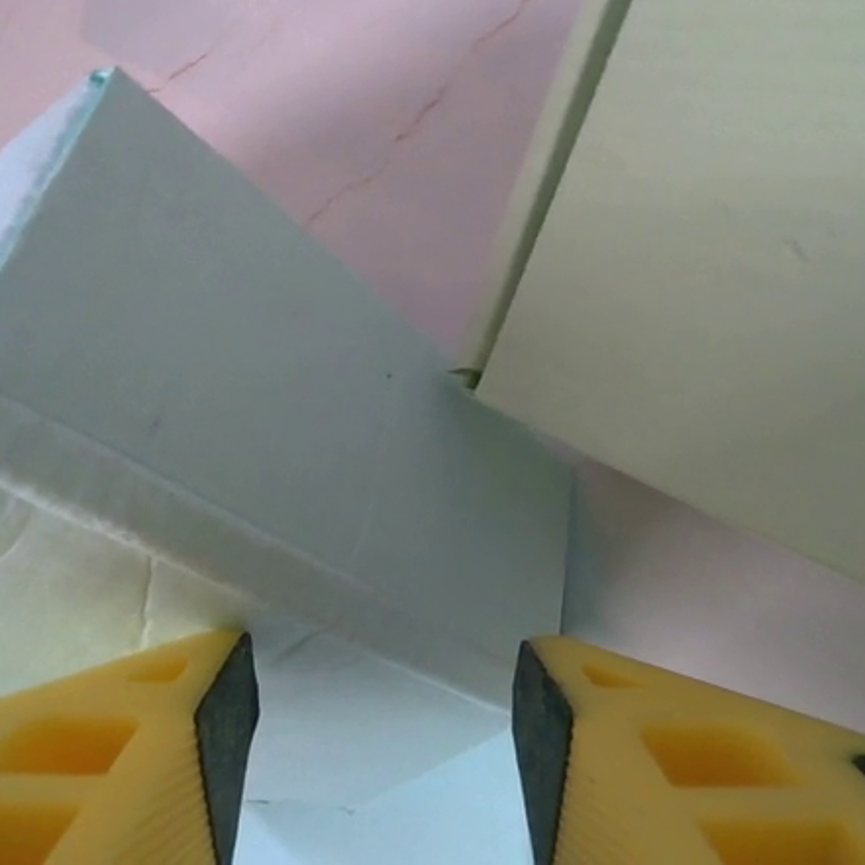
<question>Report the horizontal and vertical correction that brings the gripper in line with the paper box at pixel (165, 424). Measure in cm. Reply in plain English.</question>
<answer>Getting the TCP in line with the paper box at pixel (165, 424) takes 2.3 centimetres left and 3.3 centimetres up.</answer>
